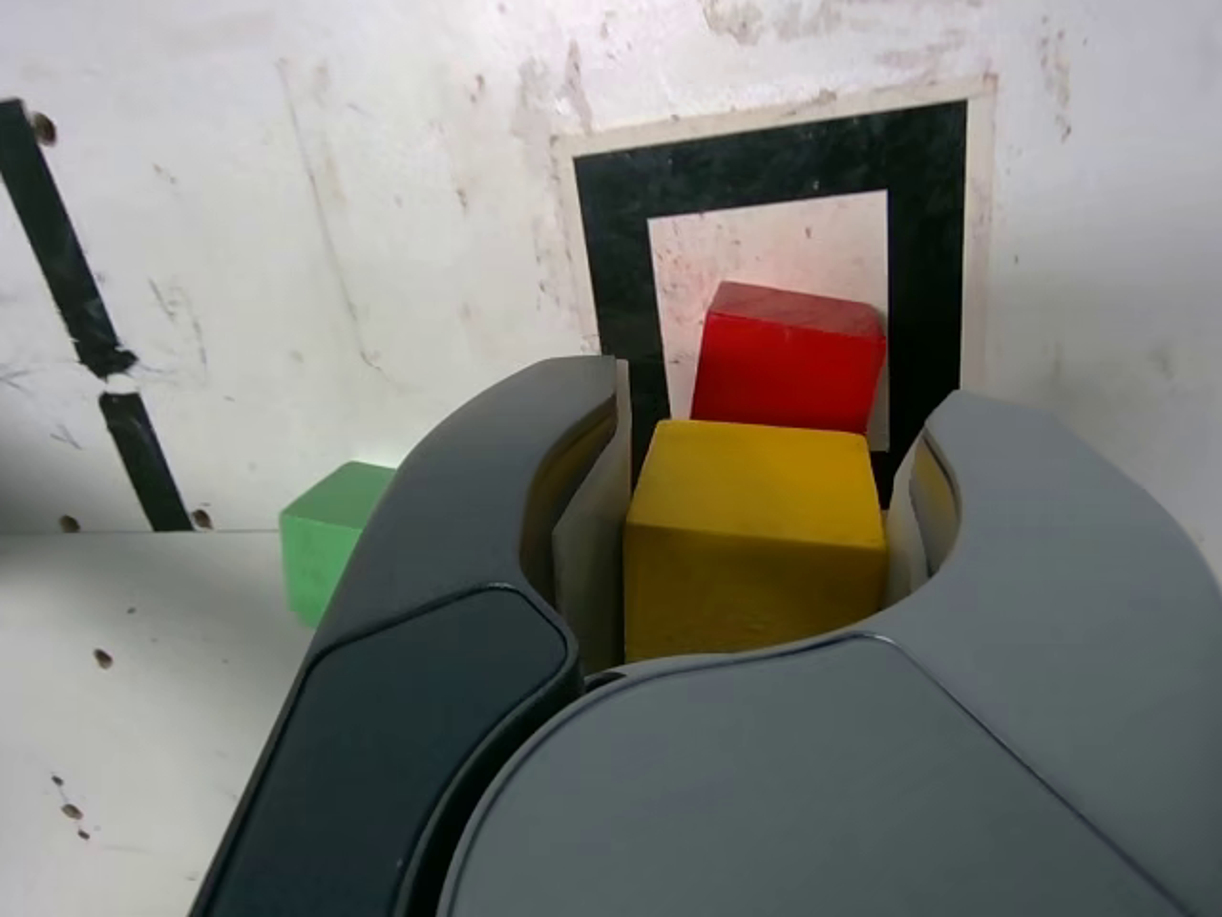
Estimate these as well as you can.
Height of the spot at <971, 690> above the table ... 15.2 cm
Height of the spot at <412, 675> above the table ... 15.7 cm
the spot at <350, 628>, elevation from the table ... 15.3 cm
